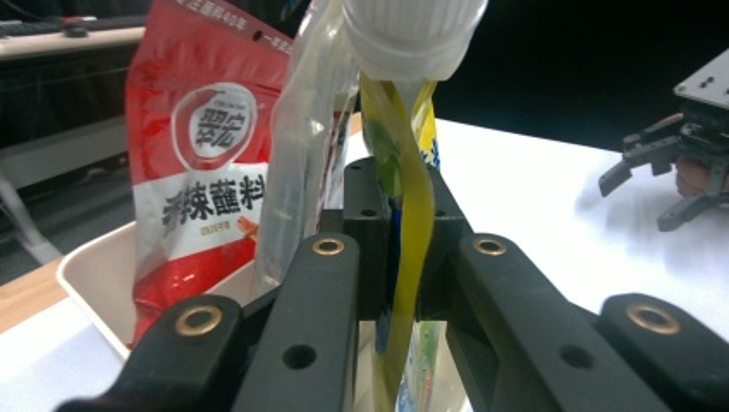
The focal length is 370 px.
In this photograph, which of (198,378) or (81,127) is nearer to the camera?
(198,378)

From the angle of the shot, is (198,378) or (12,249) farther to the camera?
(12,249)

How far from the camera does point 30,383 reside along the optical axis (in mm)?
253

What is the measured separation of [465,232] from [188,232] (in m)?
0.215

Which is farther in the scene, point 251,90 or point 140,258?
point 251,90

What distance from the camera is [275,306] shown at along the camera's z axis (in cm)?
6.1

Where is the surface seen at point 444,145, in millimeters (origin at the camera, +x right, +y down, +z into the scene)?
(128, -99, 602)

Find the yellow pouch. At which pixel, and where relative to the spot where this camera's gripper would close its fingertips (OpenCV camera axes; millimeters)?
[418, 198], offset (7, 3, -26)

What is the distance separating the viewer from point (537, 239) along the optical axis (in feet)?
1.283

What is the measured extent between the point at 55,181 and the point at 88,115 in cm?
38.6

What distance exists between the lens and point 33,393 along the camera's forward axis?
24.6cm

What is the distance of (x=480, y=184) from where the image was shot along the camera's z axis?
491mm

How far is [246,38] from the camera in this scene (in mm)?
219

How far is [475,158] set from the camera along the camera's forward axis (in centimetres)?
56.1

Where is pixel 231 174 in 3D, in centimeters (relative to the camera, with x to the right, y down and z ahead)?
(-10.1, -2.4, 28.1)

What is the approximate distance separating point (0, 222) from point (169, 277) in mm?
1717

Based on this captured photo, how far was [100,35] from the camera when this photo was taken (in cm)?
106.9

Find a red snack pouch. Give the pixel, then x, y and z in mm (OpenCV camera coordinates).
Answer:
[207,172], at (-110, -24, 260)

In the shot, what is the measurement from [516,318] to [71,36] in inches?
55.16

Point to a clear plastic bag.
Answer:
(301,155)
